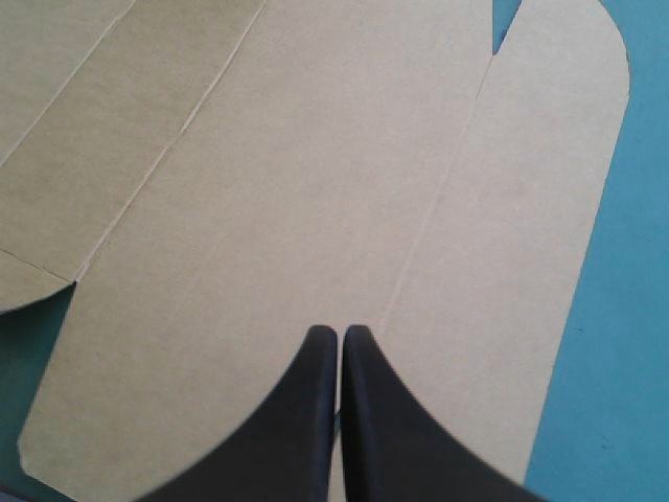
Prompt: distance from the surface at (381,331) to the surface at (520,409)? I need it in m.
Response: 0.088 m

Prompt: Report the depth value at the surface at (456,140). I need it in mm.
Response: 362 mm

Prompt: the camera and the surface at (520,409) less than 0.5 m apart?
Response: Yes

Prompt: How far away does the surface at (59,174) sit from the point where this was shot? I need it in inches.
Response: 13.3 in

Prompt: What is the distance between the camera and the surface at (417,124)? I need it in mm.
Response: 366 mm

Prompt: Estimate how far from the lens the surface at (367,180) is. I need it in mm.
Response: 347 mm

